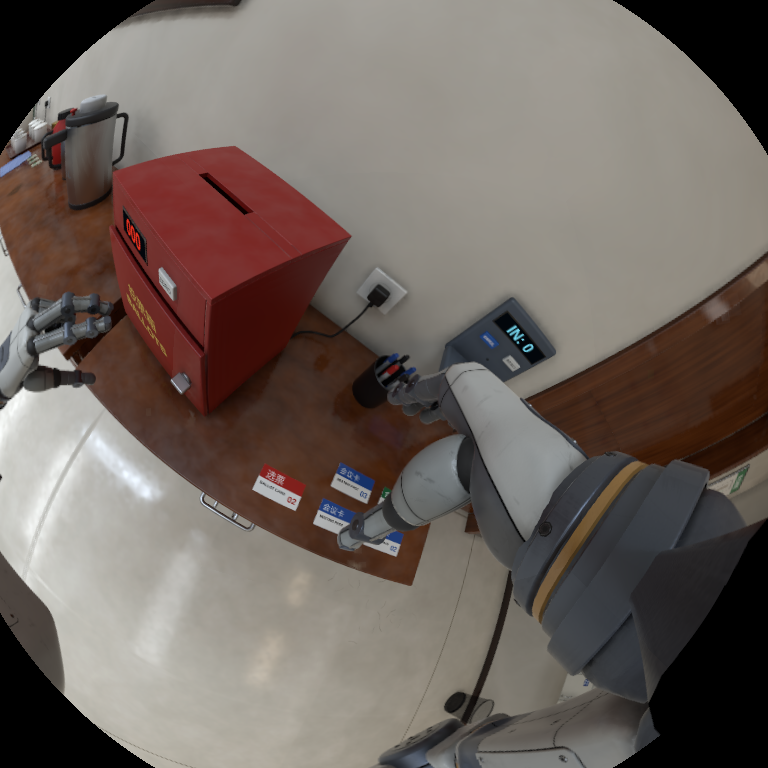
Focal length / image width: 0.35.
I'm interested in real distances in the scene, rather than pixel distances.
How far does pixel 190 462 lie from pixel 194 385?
0.479ft

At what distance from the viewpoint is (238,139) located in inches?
13.52

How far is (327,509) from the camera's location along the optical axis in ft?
1.510

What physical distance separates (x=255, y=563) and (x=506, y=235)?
146.1cm

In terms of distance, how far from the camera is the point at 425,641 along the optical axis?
114.6 centimetres

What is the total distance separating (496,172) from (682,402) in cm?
100.6

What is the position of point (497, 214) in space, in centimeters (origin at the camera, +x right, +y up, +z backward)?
(19.1, 28.5, -36.3)

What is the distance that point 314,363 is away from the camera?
1.901ft

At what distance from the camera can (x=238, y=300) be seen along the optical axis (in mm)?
223

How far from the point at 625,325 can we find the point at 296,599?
1588mm

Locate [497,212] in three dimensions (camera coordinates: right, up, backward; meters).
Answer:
(0.190, 0.287, -0.360)

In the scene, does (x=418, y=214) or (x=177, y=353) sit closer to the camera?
(x=177, y=353)

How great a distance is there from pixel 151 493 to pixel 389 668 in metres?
1.605

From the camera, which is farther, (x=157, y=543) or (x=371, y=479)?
(x=157, y=543)

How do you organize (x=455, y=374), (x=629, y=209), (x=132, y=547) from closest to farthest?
(x=455, y=374) → (x=629, y=209) → (x=132, y=547)

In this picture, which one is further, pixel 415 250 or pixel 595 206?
pixel 415 250

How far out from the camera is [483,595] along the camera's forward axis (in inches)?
60.26

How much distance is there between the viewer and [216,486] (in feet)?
1.203

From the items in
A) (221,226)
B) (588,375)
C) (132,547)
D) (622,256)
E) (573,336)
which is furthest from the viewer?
(132,547)

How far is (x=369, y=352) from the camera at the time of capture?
2.251ft

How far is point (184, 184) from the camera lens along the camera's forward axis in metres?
0.199

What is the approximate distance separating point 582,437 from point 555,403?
45.7 cm

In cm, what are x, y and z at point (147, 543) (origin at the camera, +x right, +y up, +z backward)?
(-102.5, -69.1, -69.5)
